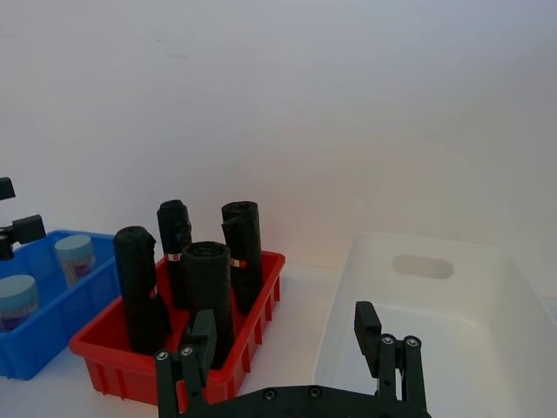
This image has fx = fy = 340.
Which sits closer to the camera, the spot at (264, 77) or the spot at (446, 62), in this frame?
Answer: spot at (446, 62)
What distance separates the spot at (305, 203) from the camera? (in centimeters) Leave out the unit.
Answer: 58.1
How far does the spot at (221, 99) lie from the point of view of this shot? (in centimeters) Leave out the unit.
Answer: 55.4
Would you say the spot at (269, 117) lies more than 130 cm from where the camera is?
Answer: No.
